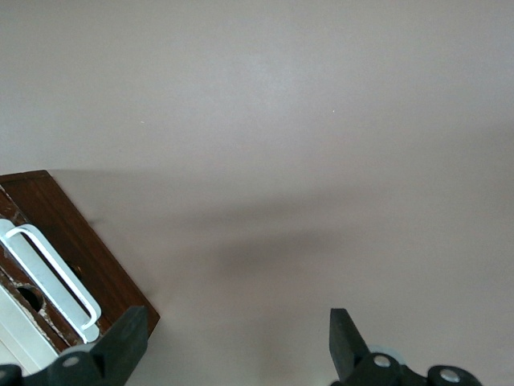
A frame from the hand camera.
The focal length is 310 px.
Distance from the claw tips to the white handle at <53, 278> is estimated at 393 millimetres.
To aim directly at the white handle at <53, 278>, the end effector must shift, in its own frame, down.
